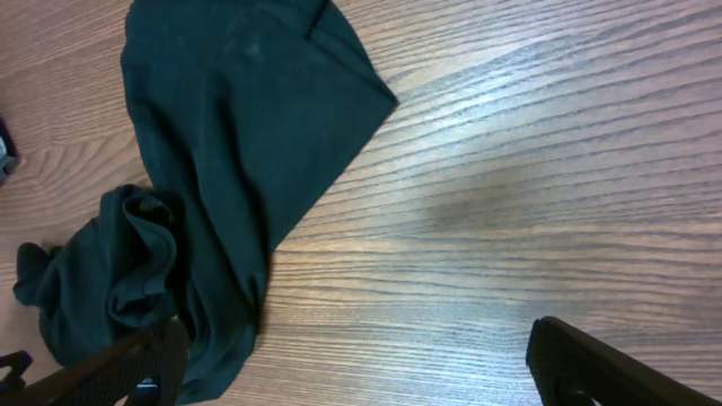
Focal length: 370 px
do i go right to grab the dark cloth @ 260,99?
no
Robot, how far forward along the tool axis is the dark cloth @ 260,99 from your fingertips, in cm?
Roughly 22.3 centimeters ahead of the tips.
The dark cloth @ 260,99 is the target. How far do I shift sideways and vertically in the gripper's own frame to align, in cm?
Shift 7.8 centimeters to the left and 2.5 centimeters up.
